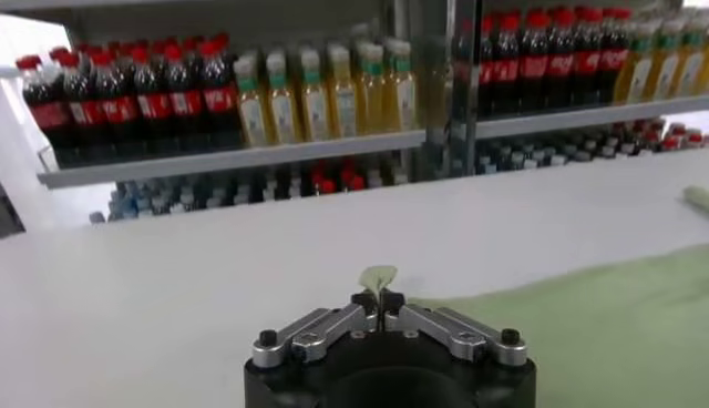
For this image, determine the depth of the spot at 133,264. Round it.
About 0.33 m
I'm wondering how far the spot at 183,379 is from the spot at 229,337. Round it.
About 0.04 m
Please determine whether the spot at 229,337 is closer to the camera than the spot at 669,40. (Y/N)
Y
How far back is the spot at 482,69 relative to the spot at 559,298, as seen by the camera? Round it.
About 0.61 m
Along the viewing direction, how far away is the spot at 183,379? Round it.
About 0.22 m
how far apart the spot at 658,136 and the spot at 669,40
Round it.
About 0.29 m
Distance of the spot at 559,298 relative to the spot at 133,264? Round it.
About 0.35 m
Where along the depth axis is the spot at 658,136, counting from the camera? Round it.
About 1.07 m
